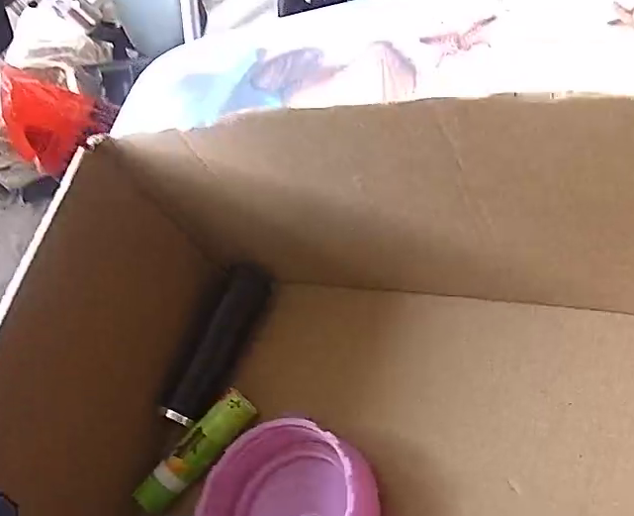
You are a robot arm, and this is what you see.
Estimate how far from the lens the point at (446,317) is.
around 0.32m

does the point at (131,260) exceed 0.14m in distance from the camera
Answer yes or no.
yes

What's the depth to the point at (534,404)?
around 0.28m

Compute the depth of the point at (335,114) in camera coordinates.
around 0.24m

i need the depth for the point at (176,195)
around 0.32m

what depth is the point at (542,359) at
around 0.29m

